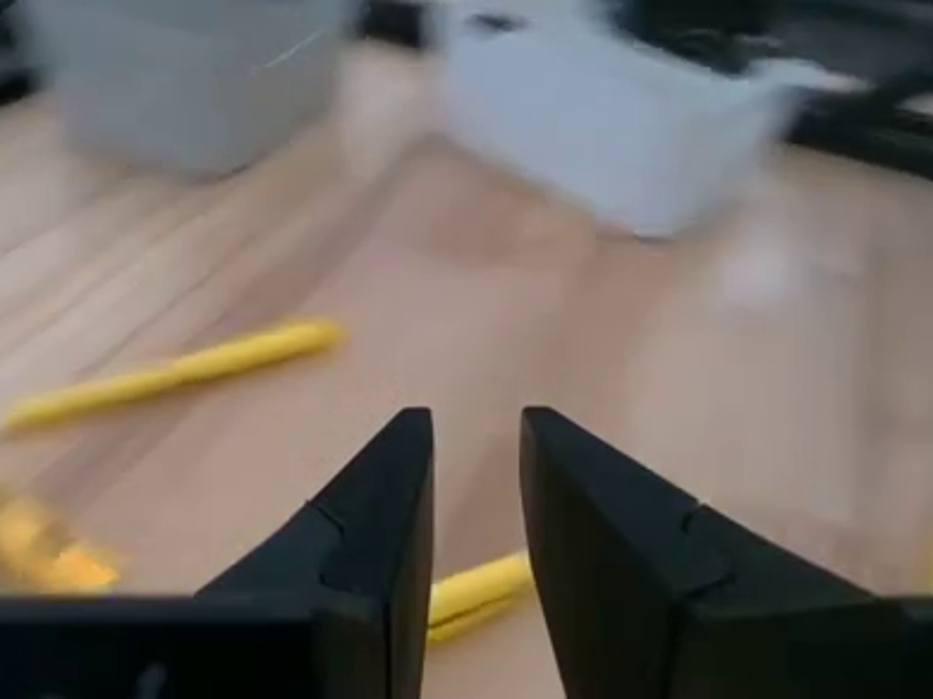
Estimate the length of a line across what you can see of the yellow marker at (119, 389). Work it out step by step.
Physical span ≈ 13.7 cm
Opposite edges: (2, 423), (338, 327)
Span in pixels = sqrt((338 - 2)^2 + (423 - 327)^2) = 349 px
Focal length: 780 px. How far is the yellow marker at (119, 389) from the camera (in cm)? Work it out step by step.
Distance from the camera = focal length * physical span / span in pixels = 780 * 13.7 / 349 = 30.6 cm
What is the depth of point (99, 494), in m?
0.273
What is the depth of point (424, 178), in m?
0.478
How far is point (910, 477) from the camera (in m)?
0.312
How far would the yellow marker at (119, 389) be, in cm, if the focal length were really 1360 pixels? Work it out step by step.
Distance from the camera = focal length * physical span / span in pixels = 1360 * 13.7 / 349 = 53.4 cm
